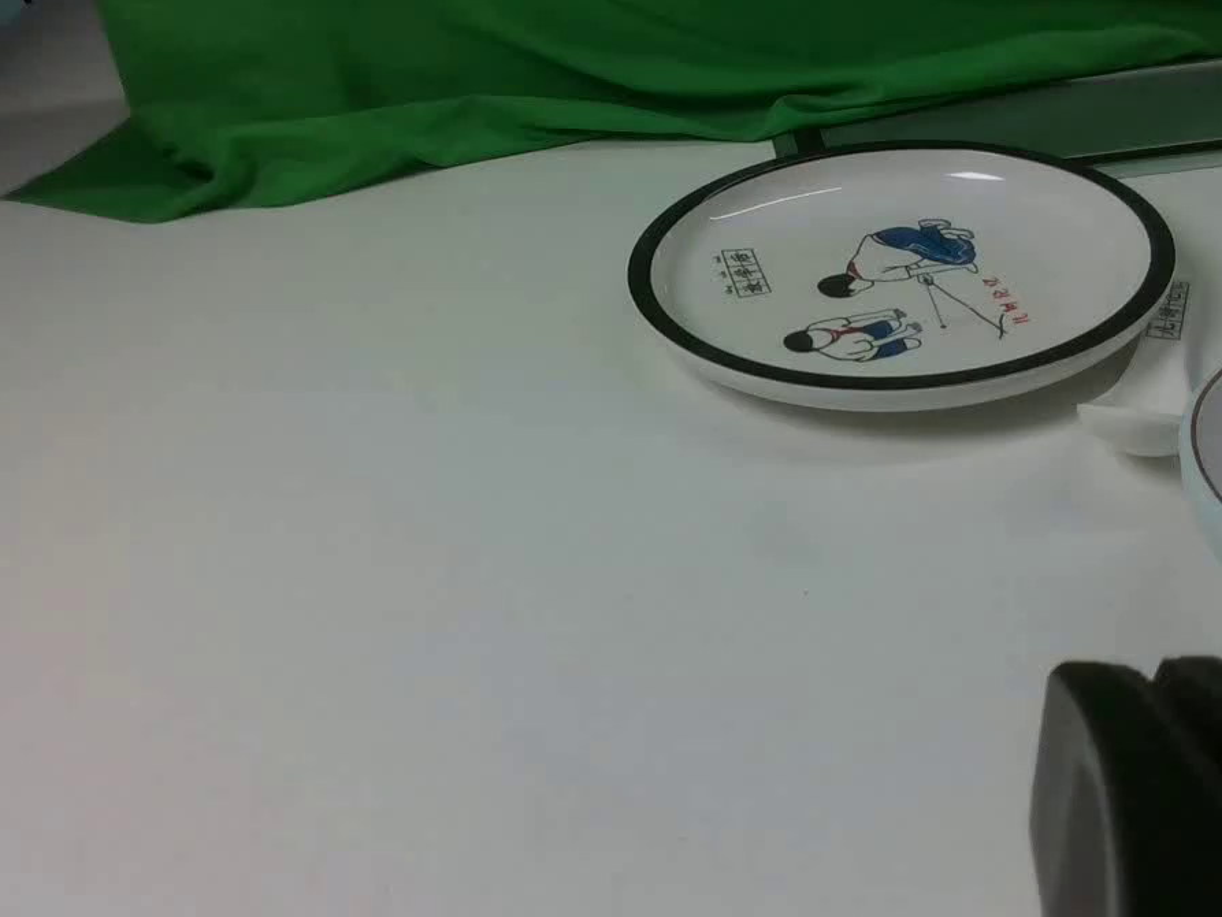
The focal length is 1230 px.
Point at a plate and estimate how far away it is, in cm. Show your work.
Pixel: (877, 275)
Edges: (630, 286), (1173, 267)
Size in the image = √((1173 − 630)² + (286 − 267)²) = 543 px
Real size ≈ 18.6 cm
Depth = focal length × real size ÷ size in the image = 1230 × 18.6 ÷ 543 = 42.1 cm
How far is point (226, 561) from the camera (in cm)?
38.1
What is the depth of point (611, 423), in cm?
41.7
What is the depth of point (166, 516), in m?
0.41
